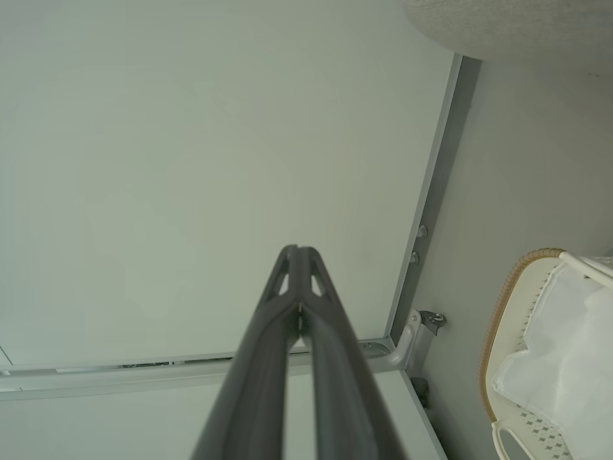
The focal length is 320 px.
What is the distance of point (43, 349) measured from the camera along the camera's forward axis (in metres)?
0.852

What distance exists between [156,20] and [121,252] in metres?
0.506

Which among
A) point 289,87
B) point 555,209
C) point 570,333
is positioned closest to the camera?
point 570,333

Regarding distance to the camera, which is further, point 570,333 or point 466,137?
point 466,137

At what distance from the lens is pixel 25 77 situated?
1.728 feet

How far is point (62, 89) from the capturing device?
548mm

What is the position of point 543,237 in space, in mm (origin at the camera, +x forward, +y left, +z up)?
(548, -402, -14)

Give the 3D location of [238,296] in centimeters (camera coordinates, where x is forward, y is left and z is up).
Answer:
(85.6, 18.7, -18.2)

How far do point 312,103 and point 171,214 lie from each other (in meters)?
0.398

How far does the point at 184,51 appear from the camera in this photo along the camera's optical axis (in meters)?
0.560

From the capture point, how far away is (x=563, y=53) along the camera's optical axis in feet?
0.737

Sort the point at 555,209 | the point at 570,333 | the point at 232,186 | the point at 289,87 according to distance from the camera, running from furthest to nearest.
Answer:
the point at 232,186, the point at 289,87, the point at 555,209, the point at 570,333

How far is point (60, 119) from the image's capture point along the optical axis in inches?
22.44

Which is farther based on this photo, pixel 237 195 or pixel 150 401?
pixel 150 401

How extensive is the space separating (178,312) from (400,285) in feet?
2.087

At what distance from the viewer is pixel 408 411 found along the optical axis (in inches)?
32.05

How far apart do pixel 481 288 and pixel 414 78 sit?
1.533 feet

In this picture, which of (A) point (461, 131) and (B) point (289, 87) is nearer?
(B) point (289, 87)

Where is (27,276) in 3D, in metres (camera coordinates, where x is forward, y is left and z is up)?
(0.722, 0.690, -0.115)

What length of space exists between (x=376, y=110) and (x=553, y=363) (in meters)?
0.531

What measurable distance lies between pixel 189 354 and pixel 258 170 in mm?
625

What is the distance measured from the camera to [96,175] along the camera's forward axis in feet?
2.077

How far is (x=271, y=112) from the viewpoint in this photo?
2.093 ft
